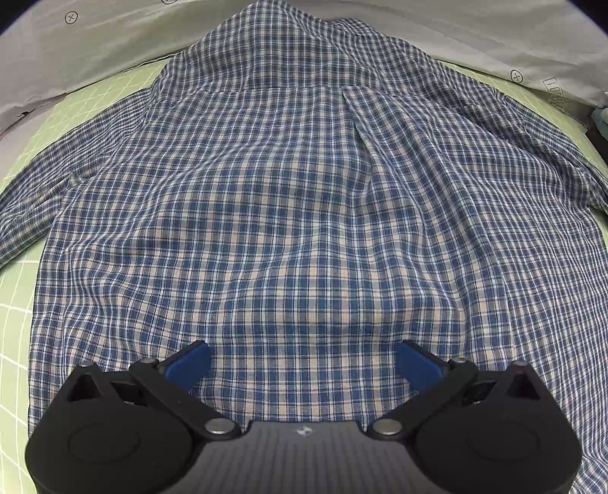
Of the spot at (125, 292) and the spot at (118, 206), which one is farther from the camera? I think the spot at (118, 206).
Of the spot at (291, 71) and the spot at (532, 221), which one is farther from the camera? I think the spot at (291, 71).
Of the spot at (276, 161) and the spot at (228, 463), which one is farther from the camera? I think the spot at (276, 161).
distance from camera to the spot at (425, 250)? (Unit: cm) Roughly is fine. 17 cm from the camera.
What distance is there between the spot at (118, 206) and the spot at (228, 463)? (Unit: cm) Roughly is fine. That's roughly 21 cm.
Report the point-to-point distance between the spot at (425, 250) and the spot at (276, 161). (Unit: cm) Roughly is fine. approx 12 cm
